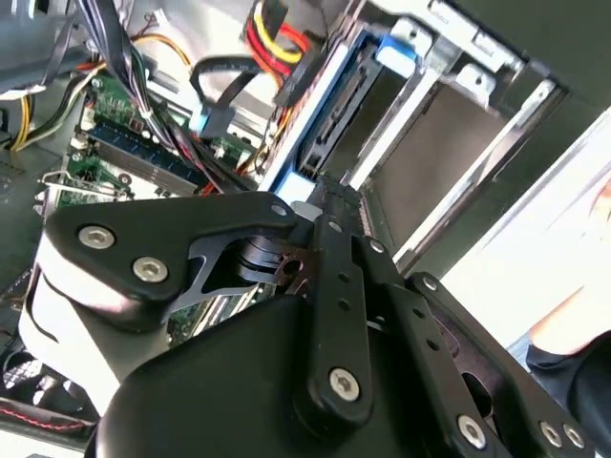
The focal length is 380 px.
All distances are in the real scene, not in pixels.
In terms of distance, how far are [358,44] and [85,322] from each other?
157 mm

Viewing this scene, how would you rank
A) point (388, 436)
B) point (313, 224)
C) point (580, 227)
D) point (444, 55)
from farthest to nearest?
point (580, 227) > point (444, 55) > point (313, 224) > point (388, 436)

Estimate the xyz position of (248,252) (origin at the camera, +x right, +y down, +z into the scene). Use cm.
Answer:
(-1.6, 0.7, 11.1)

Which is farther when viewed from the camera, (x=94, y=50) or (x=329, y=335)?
(x=94, y=50)

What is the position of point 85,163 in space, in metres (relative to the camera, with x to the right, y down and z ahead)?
(-0.195, -0.057, 0.335)

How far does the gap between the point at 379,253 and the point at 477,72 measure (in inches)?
3.80

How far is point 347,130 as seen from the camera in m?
0.181

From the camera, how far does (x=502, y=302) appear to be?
0.438 meters

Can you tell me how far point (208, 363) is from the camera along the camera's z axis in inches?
2.48

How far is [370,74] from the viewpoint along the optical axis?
0.167 m

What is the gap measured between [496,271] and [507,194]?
0.276 m

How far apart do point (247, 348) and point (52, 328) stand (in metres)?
0.038

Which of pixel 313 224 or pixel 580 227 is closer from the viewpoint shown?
pixel 313 224

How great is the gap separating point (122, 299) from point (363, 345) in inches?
1.77

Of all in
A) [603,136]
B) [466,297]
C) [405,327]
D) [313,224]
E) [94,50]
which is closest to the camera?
[405,327]

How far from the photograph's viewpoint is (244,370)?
0.065 meters

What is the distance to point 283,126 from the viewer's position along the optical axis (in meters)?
0.253

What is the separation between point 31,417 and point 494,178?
1.205 feet

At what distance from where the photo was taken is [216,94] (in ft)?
1.047

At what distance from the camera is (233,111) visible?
0.517 feet

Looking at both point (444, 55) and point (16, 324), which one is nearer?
point (444, 55)

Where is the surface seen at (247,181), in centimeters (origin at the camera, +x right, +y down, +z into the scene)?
(-4.1, -3.3, 27.8)

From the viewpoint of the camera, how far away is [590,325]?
45.8cm
